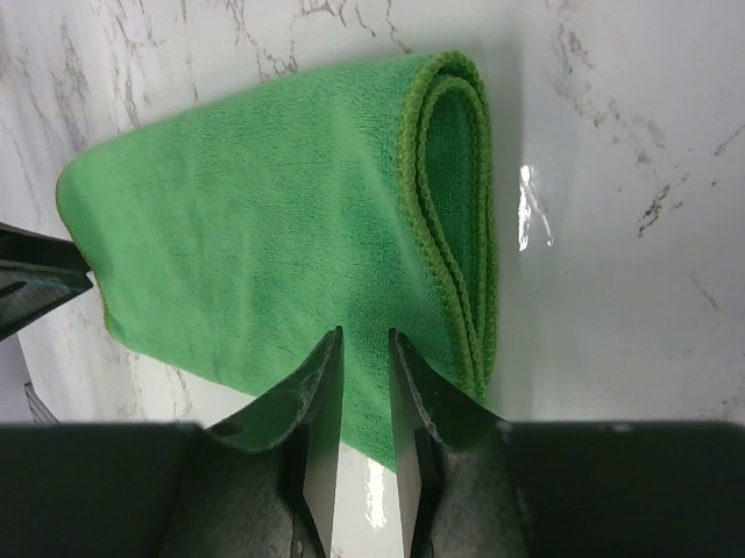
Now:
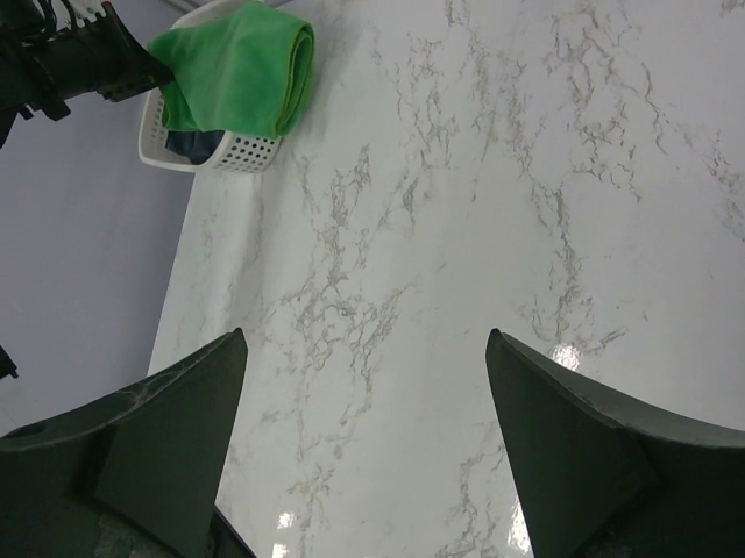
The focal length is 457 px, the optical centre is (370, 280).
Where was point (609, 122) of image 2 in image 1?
out of view
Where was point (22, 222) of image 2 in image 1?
out of view
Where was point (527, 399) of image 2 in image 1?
on the gripper
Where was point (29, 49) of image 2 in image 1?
out of view
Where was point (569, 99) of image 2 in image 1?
out of view
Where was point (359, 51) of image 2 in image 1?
out of view
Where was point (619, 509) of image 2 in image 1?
on the gripper
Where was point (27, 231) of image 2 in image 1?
out of view
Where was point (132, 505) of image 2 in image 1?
on the gripper
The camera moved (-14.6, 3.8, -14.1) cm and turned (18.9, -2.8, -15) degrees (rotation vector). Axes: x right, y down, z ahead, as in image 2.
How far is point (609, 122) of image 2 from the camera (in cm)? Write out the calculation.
Same point in image 1: out of view, so can't triangulate
Estimated depth ≈ 31.8 cm
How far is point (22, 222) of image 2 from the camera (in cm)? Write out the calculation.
Same point in image 1: out of view, so can't triangulate
Estimated depth ≈ 69.6 cm
